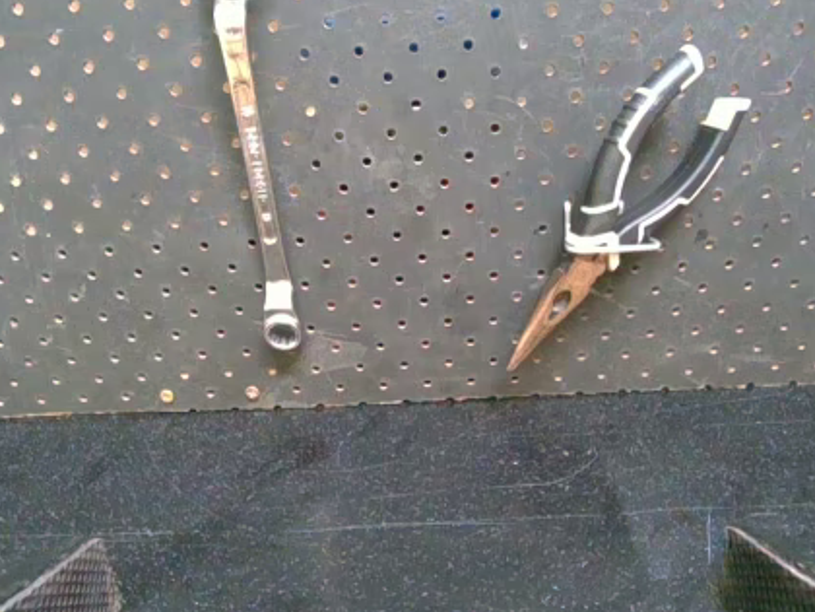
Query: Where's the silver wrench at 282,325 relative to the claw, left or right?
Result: left
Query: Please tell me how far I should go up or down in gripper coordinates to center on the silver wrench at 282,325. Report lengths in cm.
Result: 7.0 cm down
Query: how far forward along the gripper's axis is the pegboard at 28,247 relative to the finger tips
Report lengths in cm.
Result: 24.1 cm
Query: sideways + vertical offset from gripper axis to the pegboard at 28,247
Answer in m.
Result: 0.218 m to the left, 0.032 m down
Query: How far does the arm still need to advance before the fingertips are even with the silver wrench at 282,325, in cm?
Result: 23.0 cm
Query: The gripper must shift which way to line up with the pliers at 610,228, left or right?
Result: right
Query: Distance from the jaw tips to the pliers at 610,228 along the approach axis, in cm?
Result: 22.5 cm
